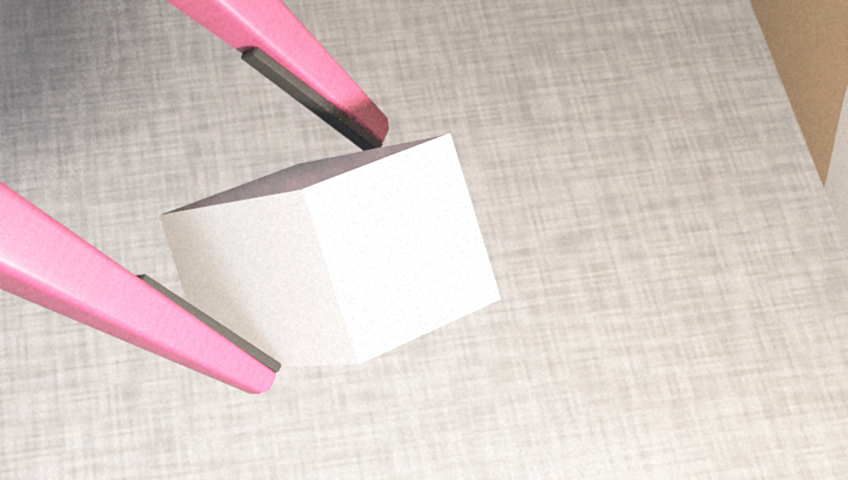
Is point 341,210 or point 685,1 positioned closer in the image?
point 341,210

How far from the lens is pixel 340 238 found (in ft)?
1.248

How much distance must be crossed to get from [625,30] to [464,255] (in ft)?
1.266

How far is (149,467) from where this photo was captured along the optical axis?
63.9 centimetres

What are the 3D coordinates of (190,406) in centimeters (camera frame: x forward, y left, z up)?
(65.4, 8.0, -5.7)

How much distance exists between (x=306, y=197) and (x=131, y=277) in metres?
0.038

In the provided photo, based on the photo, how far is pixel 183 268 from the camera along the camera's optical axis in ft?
1.380

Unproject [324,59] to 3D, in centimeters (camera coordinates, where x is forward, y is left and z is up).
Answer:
(41.1, 2.1, 3.9)

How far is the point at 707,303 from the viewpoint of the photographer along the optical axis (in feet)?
2.243

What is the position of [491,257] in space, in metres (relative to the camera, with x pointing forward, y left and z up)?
(0.696, -0.025, -0.006)

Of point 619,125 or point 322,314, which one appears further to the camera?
point 619,125

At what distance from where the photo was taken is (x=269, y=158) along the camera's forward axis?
724 millimetres

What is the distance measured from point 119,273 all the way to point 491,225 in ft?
1.120

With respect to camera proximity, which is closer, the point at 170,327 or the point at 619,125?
the point at 170,327

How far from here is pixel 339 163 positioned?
41.1 cm

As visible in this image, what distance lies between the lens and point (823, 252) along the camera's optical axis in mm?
699

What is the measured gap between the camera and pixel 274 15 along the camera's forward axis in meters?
0.402

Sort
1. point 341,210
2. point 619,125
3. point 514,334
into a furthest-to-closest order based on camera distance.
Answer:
1. point 619,125
2. point 514,334
3. point 341,210

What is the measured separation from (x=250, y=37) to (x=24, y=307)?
305 millimetres

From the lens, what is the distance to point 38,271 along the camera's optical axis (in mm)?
362

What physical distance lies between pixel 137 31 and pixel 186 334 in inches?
15.72

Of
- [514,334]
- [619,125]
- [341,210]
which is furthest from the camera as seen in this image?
[619,125]
